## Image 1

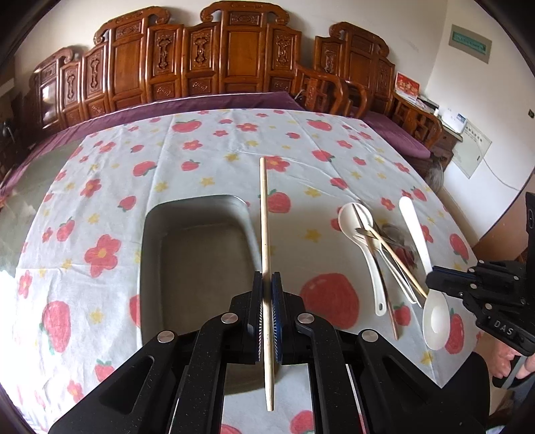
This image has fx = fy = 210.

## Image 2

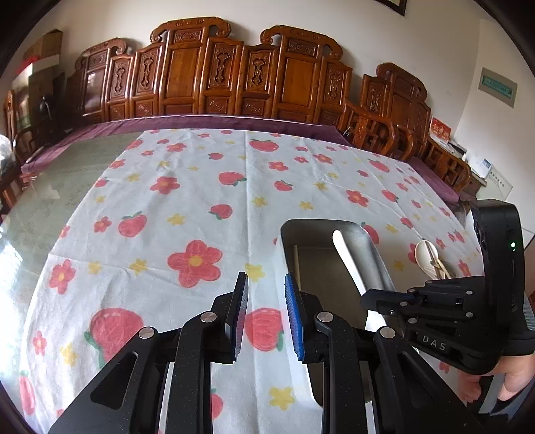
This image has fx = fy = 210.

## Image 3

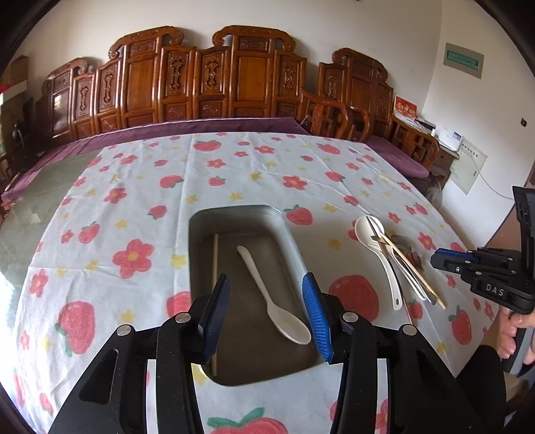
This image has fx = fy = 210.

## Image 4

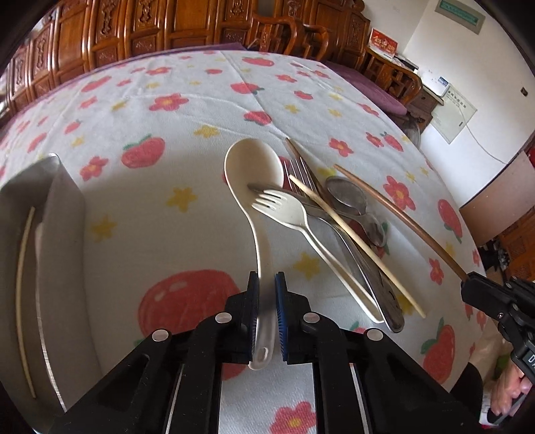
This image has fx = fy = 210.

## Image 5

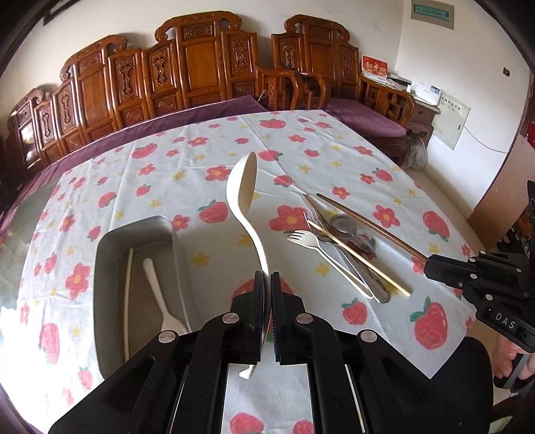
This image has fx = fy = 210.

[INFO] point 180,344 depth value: 2.6 in
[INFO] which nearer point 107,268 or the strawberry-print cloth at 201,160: point 107,268
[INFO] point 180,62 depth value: 32.4 in
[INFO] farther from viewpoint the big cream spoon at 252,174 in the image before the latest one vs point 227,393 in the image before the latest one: the big cream spoon at 252,174 in the image before the latest one
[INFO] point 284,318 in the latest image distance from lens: 3.2 in
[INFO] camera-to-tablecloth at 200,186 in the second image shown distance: 13.8 in
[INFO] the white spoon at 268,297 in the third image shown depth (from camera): 9.2 in
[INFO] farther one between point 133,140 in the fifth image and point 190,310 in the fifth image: point 133,140 in the fifth image
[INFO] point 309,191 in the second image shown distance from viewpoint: 15.4 in
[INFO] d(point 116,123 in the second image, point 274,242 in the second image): 50.9 in
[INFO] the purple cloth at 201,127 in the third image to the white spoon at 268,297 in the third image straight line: 39.2 in
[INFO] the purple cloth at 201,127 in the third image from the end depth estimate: 37.2 in
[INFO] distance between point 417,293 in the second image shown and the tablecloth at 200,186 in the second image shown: 14.1 in
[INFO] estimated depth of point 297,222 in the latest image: 12.6 in
